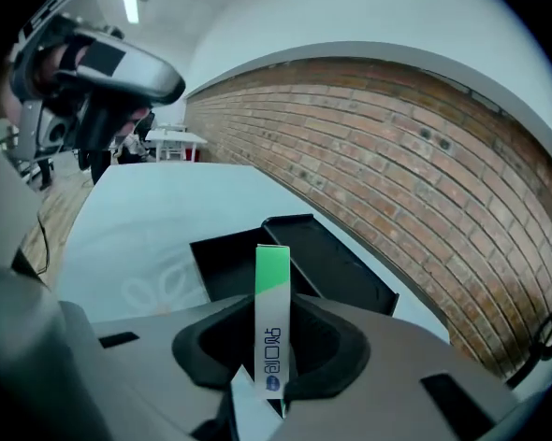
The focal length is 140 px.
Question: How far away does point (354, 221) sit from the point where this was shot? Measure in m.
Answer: 0.511 m or so.

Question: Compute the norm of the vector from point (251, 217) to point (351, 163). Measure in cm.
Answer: They're about 42.5 cm apart.

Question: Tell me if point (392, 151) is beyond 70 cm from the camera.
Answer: nope

